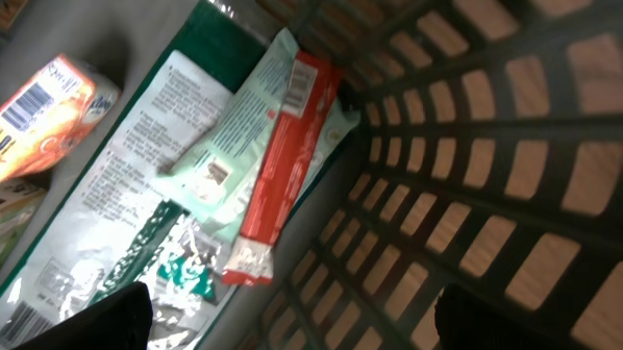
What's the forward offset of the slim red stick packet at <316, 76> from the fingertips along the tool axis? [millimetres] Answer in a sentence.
The remaining forward travel before the fingers are even with the slim red stick packet at <316, 76> is 148 millimetres.
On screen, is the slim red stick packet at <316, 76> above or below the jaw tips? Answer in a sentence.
In the picture, the slim red stick packet at <316, 76> is above the jaw tips.
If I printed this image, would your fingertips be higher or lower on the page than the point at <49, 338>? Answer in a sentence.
The fingertips are higher in the image.
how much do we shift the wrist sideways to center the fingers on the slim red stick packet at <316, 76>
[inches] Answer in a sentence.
The left/right gap between the gripper fingers and the slim red stick packet at <316, 76> measures 0.6 inches to the right.
